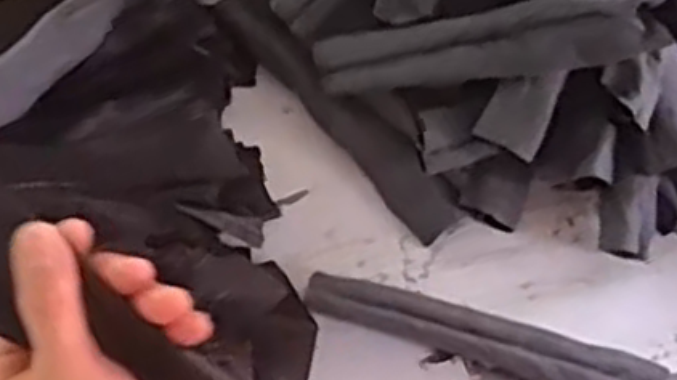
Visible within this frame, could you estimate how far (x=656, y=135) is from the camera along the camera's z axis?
1.820ft

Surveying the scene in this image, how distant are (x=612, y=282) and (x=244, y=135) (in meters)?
0.221

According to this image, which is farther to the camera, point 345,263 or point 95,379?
point 345,263

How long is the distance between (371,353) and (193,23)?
0.211m

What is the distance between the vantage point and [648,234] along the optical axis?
57.6 centimetres

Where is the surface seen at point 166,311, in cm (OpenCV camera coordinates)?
(-6.3, 4.4, 37.3)

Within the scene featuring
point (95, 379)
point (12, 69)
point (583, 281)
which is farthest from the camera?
point (583, 281)

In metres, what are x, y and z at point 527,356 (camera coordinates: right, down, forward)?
(0.096, 0.085, 0.540)

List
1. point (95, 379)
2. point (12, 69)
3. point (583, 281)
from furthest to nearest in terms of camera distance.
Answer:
point (583, 281) > point (12, 69) > point (95, 379)

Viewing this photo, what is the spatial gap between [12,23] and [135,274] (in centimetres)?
28.0

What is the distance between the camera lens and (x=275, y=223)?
0.587 meters

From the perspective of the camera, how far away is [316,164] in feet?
1.962

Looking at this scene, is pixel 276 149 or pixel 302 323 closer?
pixel 302 323

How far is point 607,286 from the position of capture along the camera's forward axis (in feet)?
1.910

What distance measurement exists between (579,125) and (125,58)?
0.244 meters

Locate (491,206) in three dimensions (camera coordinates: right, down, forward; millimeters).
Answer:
(84, 9, 585)

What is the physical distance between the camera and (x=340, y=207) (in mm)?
589

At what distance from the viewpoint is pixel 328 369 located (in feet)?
1.807

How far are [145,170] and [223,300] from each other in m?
0.093

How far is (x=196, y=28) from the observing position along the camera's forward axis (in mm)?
589

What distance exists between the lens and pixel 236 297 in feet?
1.719

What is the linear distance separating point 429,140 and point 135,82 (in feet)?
0.535

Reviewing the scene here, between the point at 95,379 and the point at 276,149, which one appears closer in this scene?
the point at 95,379
